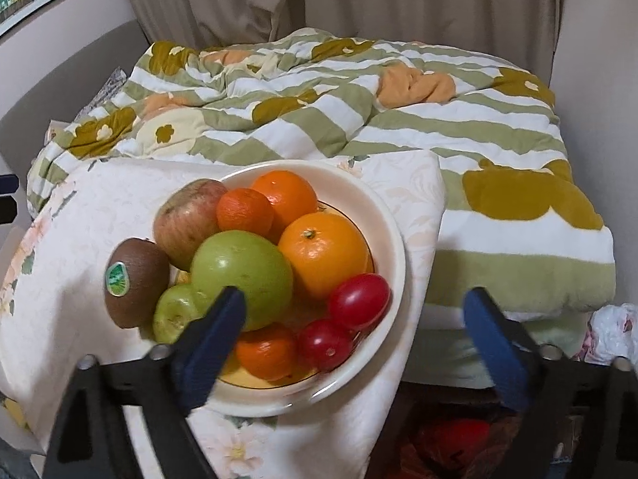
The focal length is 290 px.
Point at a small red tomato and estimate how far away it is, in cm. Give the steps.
Position in the image: (358, 303)
Edges: (331, 319), (388, 285)
Size in pixels = √((388 - 331)² + (319 - 285)²) = 66 px
Actual size ≈ 3.5 cm
Distance from the camera = focal length × actual size / size in pixels = 290 × 3.5 / 66 = 15.4 cm
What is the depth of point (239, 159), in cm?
51.8
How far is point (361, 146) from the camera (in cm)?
61.3
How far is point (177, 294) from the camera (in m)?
0.15
